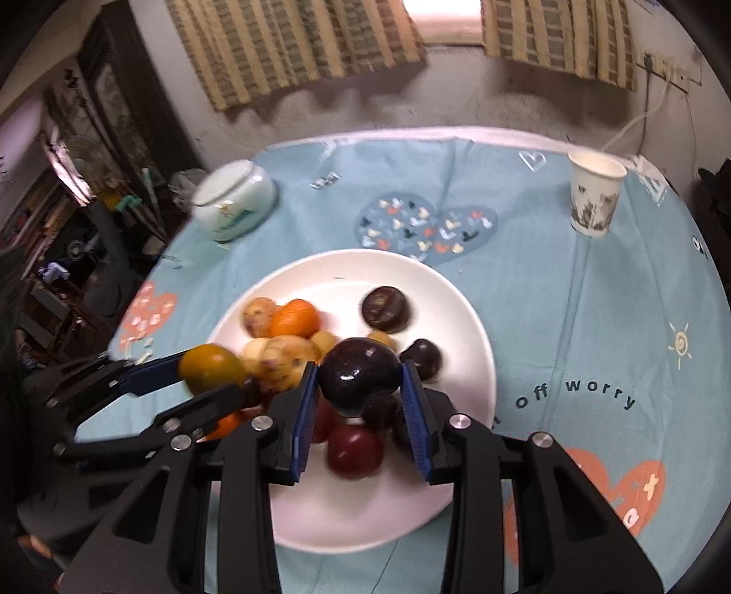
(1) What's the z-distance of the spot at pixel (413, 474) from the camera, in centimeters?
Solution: Roughly 16.1 cm.
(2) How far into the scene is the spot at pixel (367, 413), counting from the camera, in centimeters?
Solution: Maybe 17.3 cm.
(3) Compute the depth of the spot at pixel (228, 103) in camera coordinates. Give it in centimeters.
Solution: 86.2 cm from the camera.
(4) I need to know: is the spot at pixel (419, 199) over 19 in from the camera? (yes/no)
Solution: no
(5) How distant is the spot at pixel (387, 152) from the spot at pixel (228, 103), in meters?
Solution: About 0.944 m, straight-line.
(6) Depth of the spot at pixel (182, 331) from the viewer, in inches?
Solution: Looks like 12.1 in.
